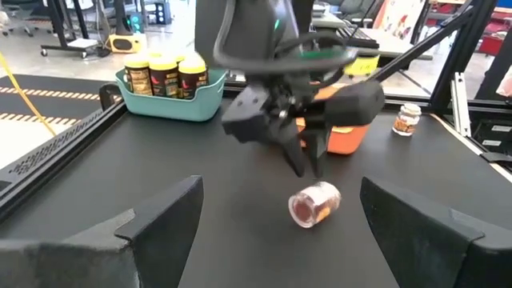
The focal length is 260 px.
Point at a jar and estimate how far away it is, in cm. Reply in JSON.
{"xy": [408, 118], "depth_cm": 52.0}
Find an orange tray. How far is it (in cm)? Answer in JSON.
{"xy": [346, 139], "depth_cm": 43.5}
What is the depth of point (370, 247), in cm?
30.1
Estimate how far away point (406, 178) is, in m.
0.417
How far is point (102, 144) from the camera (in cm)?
43.8
